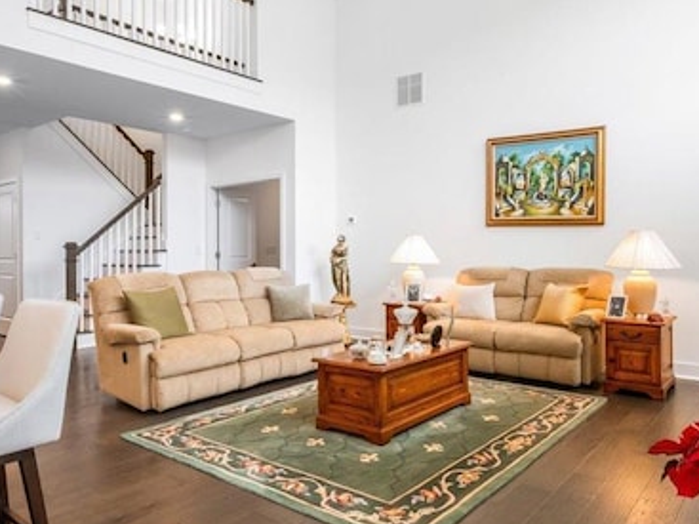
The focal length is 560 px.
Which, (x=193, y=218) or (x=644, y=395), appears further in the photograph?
(x=193, y=218)

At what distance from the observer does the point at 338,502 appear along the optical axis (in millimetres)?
2483

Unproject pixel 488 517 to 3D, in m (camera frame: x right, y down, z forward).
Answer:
(0.58, 1.07, 2.36)

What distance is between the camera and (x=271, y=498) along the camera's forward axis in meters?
2.53

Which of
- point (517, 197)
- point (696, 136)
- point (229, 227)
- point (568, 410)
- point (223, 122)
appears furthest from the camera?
point (229, 227)

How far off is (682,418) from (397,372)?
80.2 inches

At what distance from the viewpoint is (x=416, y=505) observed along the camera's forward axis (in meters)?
2.44

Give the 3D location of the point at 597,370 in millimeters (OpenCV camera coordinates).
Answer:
(2052, 898, 4654)

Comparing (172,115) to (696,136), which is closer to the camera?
(696,136)

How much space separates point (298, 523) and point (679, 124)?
4525 mm

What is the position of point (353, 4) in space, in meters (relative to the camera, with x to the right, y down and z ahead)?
(0.04, -3.27, 7.00)

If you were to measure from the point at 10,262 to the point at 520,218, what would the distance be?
6.34 meters

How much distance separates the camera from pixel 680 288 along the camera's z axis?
482cm

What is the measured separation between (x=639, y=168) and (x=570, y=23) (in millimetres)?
1577

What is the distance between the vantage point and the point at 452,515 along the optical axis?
236 centimetres

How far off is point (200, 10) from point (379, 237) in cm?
321

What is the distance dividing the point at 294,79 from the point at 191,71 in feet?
5.04

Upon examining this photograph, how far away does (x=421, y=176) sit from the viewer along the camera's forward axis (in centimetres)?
636

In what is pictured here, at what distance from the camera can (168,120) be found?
6.52 m

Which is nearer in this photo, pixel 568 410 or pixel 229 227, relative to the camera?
pixel 568 410

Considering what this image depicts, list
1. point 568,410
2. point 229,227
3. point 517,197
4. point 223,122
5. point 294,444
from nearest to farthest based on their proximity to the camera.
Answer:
point 294,444
point 568,410
point 517,197
point 223,122
point 229,227

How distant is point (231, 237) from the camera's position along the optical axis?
7932mm

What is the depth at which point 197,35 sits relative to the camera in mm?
5710
